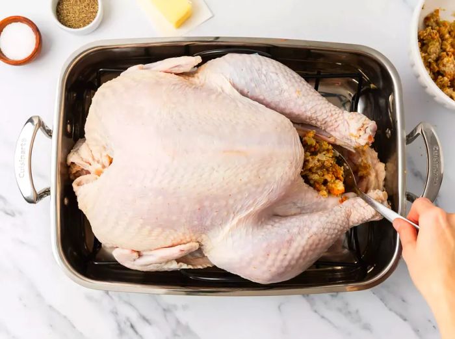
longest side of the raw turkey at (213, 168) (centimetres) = 33.3
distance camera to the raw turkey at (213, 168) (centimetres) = 71.1
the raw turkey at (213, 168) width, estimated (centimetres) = 23.0
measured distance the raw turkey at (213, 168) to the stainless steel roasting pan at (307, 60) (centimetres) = 20.5
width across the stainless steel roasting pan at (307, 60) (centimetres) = 29.8
